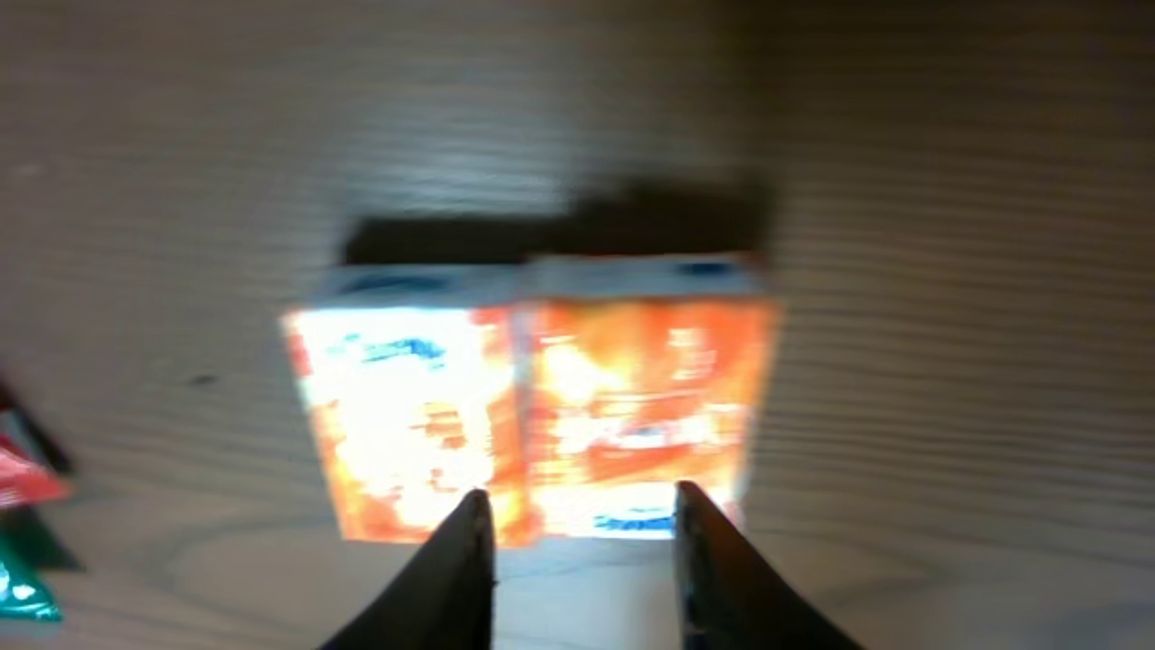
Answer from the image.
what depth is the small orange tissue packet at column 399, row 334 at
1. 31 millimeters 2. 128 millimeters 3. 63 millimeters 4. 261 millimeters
2. 128 millimeters
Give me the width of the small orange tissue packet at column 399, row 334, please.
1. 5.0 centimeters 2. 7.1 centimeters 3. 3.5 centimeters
1. 5.0 centimeters
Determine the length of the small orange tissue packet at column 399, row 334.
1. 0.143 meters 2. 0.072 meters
2. 0.072 meters
